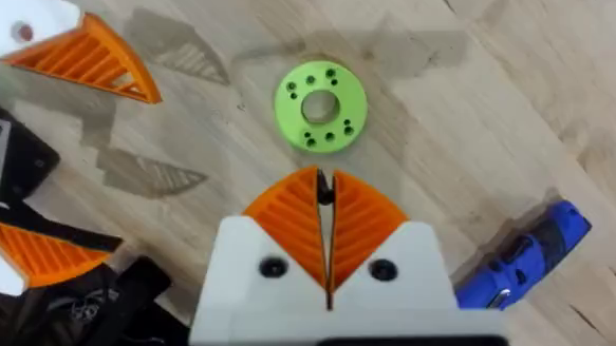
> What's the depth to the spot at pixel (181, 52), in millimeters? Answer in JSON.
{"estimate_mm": 368}
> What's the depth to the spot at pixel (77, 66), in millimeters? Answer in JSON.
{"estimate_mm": 216}
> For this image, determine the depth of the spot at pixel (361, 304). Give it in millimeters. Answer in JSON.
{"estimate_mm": 122}
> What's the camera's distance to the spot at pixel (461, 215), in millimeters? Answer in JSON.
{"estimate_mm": 419}
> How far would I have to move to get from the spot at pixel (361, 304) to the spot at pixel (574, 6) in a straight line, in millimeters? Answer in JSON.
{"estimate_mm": 380}
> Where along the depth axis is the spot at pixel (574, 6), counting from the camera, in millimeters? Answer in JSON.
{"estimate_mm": 351}
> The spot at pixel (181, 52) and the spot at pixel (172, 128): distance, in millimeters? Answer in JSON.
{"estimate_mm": 75}
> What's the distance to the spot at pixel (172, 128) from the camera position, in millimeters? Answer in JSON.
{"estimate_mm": 391}
